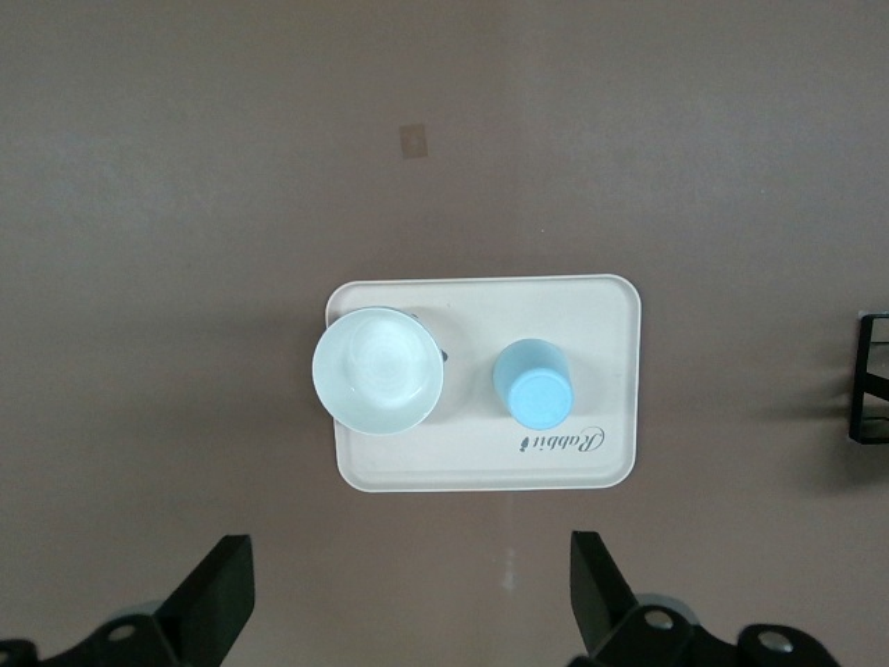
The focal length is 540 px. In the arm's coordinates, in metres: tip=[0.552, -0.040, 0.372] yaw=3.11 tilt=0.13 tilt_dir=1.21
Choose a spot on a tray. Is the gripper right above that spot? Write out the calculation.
Tray: pixel (467, 448)
Spot straight below the gripper: (454, 321)
Error right in the picture ~ 0.010 m
Error up in the picture ~ -0.134 m
Picture right, in the arm's axes = (cos(yaw), sin(yaw)) = (cos(3.11), sin(3.11)) = (-1.000, 0.032)
Picture up, in the arm's axes = (-sin(yaw), cos(yaw)) = (-0.032, -1.000)
Move = error right * picture right + error up * picture up = 0.010 * (-1.000, 0.032) + (-0.134) * (-0.032, -1.000) = (-0.006, 0.134) m
Target = tip + move = (0.552, -0.040) + (-0.006, 0.134) = (0.546, 0.094) m
Distance to move = sqrt((-0.006)**2 + 0.134**2) = 0.134 m
Lined up (within 0.02 m)? 0.134 >= 0.02, so no
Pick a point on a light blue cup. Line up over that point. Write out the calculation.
Light blue cup: pixel (532, 381)
Spot straight below the gripper: (454, 321)
Error right in the picture ~ 0.068 m
Error up in the picture ~ -0.038 m
Picture right, in the arm's axes = (cos(yaw), sin(yaw)) = (cos(3.11), sin(3.11)) = (-1.000, 0.032)
Picture up, in the arm's axes = (-sin(yaw), cos(yaw)) = (-0.032, -1.000)
Move = error right * picture right + error up * picture up = 0.068 * (-1.000, 0.032) + (-0.038) * (-0.032, -1.000) = (-0.067, 0.040) m
Target = tip + move = (0.552, -0.040) + (-0.067, 0.040) = (0.485, 0.000) m
Distance to move = sqrt((-0.067)**2 + 0.040**2) = 0.078 m
Already lined up (within 0.02 m)? 0.078 >= 0.02, so no
